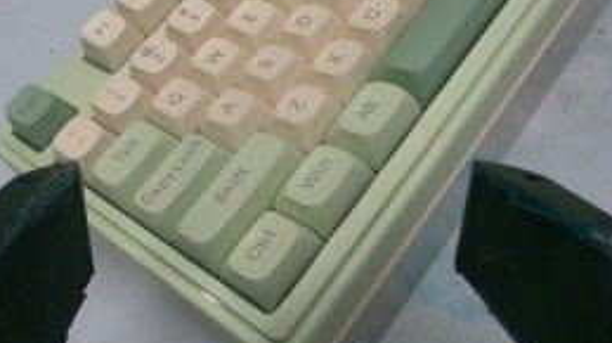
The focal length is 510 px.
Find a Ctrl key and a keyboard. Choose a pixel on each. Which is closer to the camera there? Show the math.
Ctrl key: at (275, 254), depth ≈ 12.5 cm
Keyboard: at (277, 93), depth ≈ 15.3 cm
Comparison: 12.5 < 15.3
Closer: Ctrl key
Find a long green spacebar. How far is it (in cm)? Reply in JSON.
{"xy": [433, 43], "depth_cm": 14.1}
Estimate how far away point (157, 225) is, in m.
0.14
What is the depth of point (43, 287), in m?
0.09
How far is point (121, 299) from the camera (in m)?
0.17
